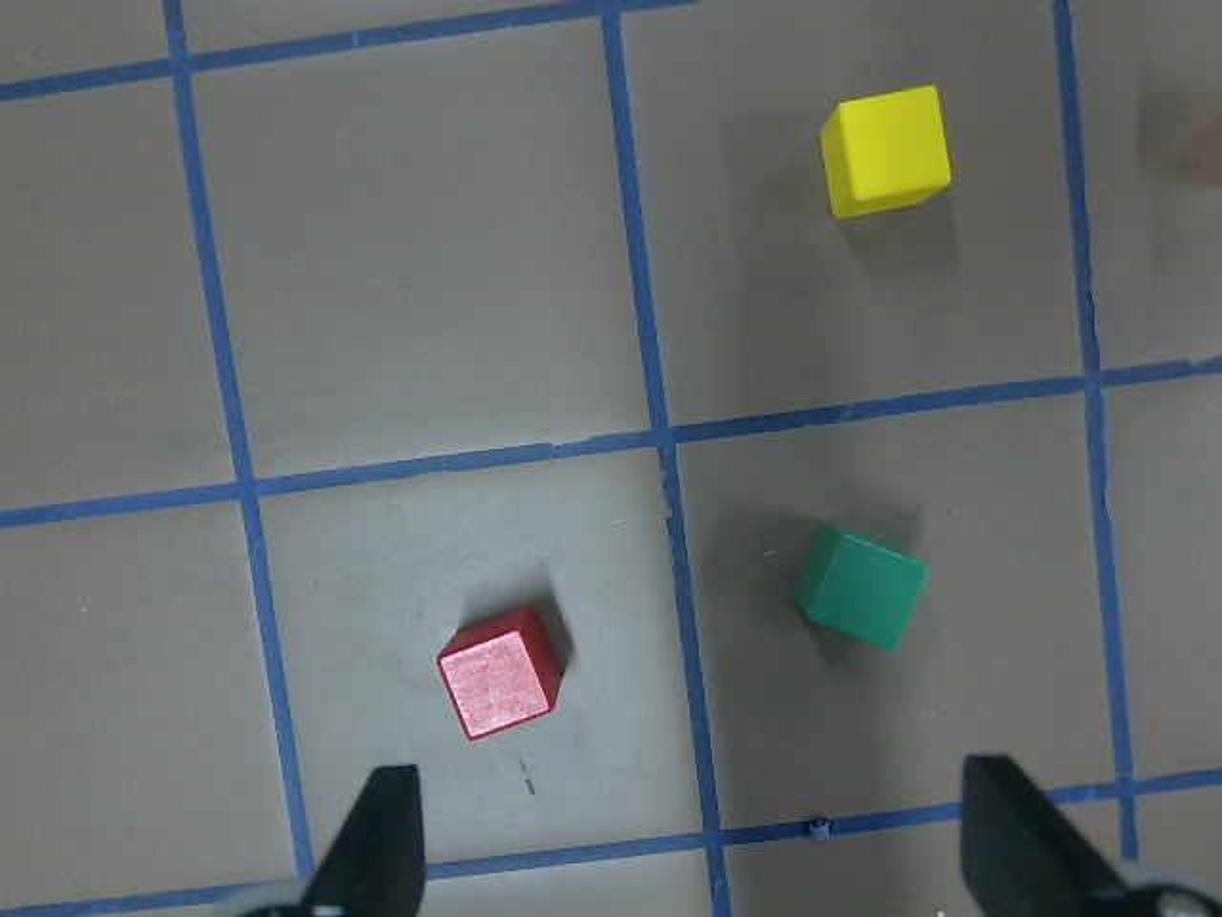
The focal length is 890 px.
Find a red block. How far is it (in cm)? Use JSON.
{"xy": [499, 667], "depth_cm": 45.3}
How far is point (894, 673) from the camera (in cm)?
51.5
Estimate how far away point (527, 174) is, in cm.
48.5
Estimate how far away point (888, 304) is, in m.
0.492
